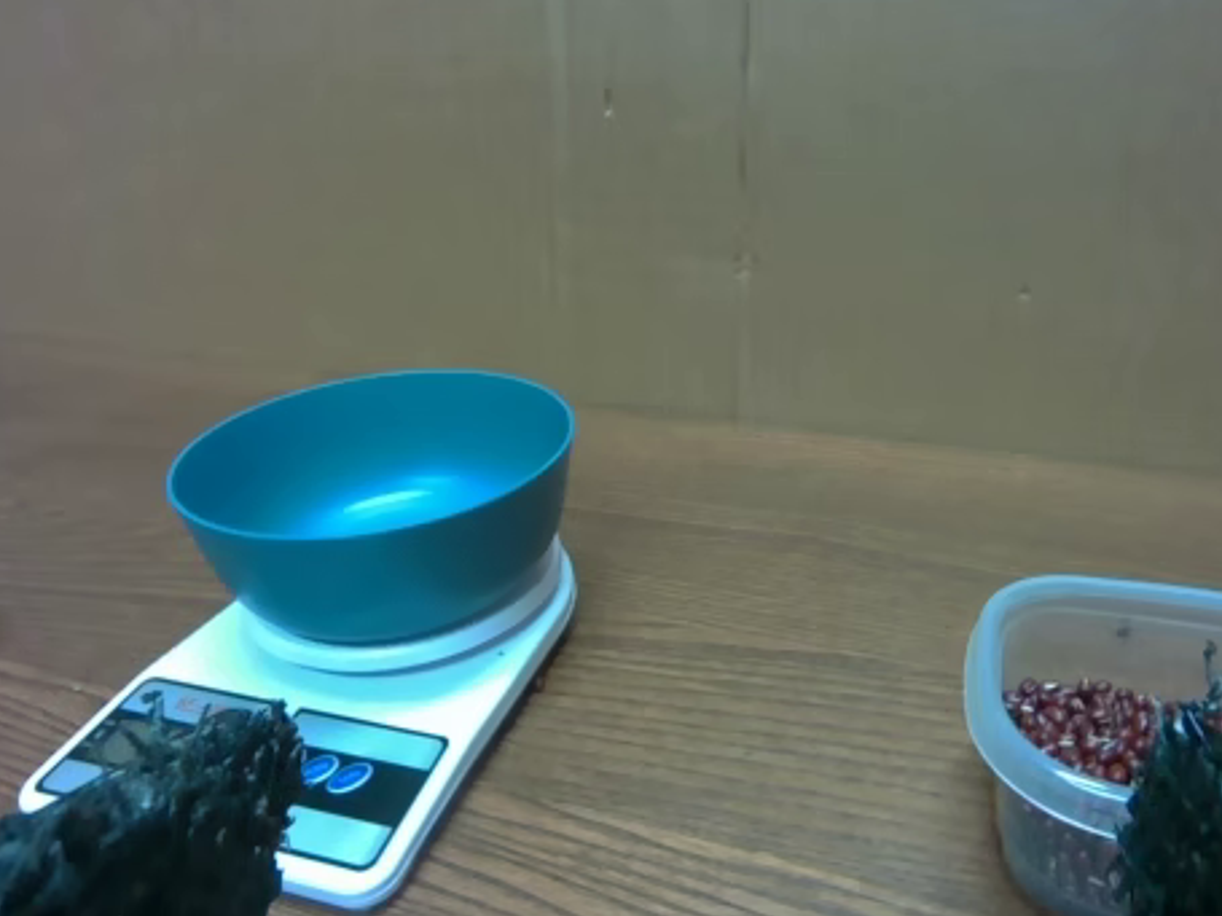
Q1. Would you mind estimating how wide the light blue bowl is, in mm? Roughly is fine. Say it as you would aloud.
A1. one hundred thirty-eight millimetres

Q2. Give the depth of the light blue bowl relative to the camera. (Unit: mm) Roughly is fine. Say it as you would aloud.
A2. four hundred forty-seven millimetres

